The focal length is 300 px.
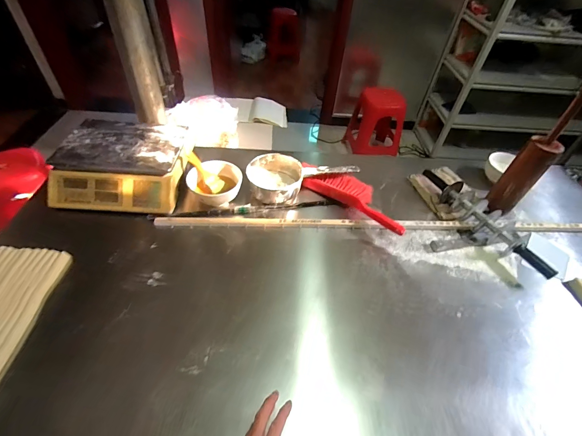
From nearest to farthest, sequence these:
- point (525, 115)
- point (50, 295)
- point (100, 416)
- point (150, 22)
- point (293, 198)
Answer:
point (100, 416) → point (50, 295) → point (293, 198) → point (150, 22) → point (525, 115)

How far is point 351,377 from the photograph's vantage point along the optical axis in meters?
0.61

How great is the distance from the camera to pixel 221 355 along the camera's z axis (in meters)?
0.62

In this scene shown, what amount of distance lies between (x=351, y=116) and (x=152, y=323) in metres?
2.45

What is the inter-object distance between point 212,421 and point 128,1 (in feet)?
3.72

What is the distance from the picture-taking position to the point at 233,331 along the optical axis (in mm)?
648

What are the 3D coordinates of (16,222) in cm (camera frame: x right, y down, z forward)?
(-75.7, 1.1, 82.6)

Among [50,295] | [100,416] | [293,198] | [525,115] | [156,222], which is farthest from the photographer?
[525,115]

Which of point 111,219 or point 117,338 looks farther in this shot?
point 111,219

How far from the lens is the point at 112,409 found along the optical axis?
0.53 metres

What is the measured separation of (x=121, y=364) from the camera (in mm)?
586

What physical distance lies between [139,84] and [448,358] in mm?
1233

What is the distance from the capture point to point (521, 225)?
3.015 ft

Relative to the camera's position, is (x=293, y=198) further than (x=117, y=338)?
Yes

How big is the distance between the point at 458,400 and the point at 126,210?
922mm

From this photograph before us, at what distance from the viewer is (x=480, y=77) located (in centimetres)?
209.6

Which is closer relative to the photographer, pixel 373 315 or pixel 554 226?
pixel 373 315

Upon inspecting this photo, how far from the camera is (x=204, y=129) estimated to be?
1.37m

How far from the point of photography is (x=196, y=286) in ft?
2.34

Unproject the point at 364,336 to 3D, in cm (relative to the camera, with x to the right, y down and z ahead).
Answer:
(16.2, 26.2, 66.2)

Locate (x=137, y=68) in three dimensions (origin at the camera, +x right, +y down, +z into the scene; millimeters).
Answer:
(-523, -509, 1018)

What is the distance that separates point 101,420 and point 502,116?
270.0 centimetres

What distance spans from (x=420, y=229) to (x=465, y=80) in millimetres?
1885
